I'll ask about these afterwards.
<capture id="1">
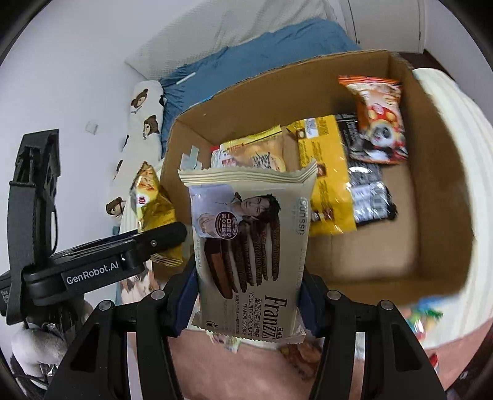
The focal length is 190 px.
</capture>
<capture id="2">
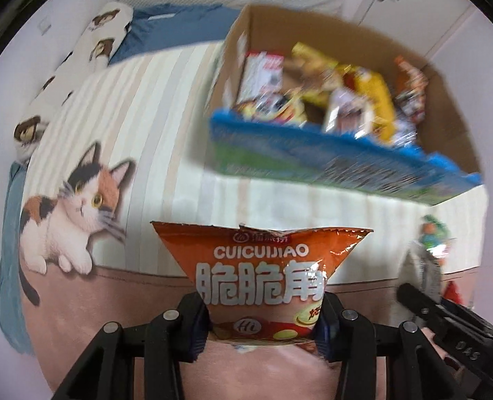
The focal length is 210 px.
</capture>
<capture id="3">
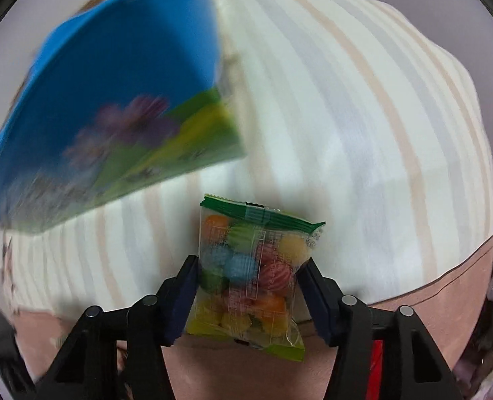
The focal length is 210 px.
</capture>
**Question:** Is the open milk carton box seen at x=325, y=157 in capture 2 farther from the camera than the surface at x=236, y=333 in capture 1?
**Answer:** Yes.

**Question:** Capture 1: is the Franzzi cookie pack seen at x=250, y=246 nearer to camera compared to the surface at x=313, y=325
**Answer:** No.

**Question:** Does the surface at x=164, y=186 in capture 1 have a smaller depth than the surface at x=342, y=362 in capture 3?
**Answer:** No.

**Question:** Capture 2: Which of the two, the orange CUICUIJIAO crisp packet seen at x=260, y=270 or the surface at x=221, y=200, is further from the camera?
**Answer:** The surface at x=221, y=200.

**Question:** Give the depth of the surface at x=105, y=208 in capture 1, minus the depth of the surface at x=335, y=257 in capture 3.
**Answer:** 80.2 cm.

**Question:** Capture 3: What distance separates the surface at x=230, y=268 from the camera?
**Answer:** Around 9.2 cm.

